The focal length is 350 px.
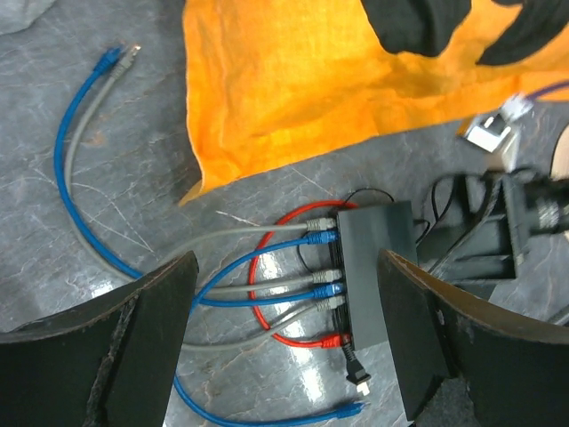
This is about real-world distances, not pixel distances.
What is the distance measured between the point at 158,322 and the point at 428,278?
0.09 m

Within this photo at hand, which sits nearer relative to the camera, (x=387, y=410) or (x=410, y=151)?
(x=387, y=410)

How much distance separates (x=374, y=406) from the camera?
16.53 inches

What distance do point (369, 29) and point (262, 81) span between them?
0.11m

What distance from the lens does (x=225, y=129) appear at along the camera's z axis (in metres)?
0.33

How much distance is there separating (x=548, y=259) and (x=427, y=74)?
1.297ft

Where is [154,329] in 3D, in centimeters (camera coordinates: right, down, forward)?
(-4.0, 3.4, 10.2)

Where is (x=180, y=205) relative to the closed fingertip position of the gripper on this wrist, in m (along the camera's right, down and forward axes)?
(-0.109, -0.028, 0.205)

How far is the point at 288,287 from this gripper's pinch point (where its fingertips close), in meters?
0.25

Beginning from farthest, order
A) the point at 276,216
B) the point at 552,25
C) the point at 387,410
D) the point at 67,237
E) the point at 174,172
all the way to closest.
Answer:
the point at 552,25
the point at 387,410
the point at 276,216
the point at 174,172
the point at 67,237

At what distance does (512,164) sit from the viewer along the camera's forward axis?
1.133 feet

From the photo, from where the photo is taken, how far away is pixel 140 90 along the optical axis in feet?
1.17

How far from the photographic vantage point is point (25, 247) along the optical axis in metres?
0.31

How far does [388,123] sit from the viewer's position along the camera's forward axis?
0.46 metres

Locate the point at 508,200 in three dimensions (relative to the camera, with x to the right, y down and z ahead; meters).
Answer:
(0.198, -0.013, 0.312)

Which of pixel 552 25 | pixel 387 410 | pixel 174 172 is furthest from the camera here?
pixel 552 25

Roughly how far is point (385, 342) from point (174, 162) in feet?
1.08

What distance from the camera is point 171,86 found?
1.209 feet

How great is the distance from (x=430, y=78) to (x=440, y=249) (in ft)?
0.67

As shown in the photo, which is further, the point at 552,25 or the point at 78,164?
the point at 552,25

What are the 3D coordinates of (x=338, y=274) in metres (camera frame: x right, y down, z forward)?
(0.055, 0.067, 0.390)

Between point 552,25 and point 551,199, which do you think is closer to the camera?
point 551,199

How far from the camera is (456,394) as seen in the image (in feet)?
0.26

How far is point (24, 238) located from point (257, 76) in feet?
0.83

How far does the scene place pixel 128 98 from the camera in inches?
13.83

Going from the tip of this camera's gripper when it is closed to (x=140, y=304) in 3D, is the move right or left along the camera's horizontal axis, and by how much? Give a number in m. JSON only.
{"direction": "left", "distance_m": 0.038}

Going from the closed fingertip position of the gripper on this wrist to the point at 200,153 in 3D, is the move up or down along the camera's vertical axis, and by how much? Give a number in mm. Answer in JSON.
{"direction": "up", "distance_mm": 75}
